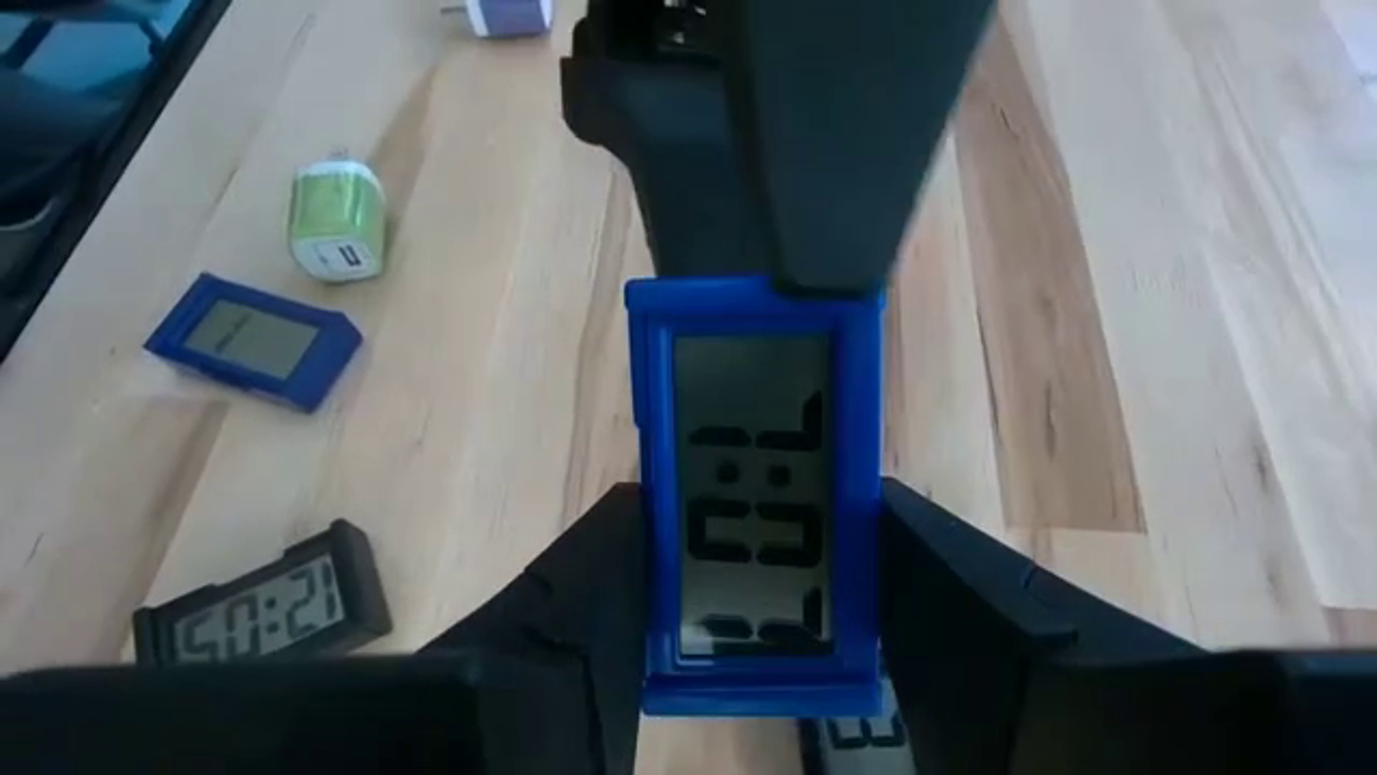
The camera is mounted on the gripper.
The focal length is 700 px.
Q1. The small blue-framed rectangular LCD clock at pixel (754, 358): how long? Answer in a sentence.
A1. That's around 6.0 cm.

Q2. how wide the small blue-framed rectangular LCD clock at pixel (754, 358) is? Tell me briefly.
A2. 3.2 cm or so.

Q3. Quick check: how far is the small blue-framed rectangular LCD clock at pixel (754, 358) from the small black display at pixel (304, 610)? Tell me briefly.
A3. 17.5 cm or so.

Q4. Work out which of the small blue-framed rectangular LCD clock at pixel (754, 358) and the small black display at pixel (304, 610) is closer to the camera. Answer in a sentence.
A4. The nearer one is the small blue-framed rectangular LCD clock.

